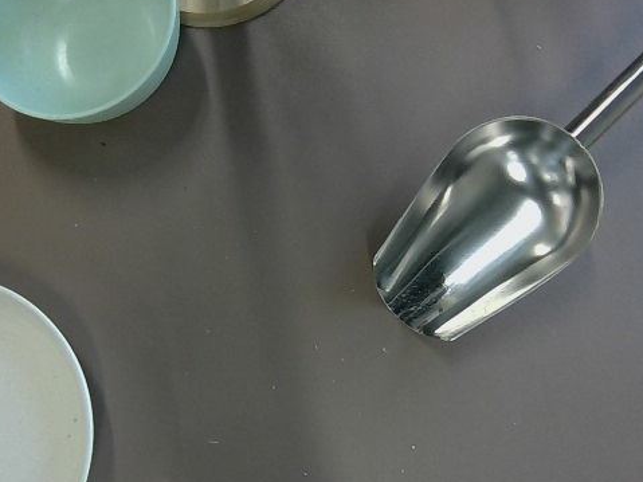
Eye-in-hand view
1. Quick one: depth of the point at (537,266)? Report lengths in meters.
About 0.367 meters.
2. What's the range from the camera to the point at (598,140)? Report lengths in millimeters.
It's about 403 millimeters away.
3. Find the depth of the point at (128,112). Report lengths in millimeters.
The camera is 432 millimeters from the point at (128,112).
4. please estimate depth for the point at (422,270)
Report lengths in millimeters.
It's 380 millimeters away.
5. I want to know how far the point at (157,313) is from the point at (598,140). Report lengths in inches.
My estimate is 12.2 inches.
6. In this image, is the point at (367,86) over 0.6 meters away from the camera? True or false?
false
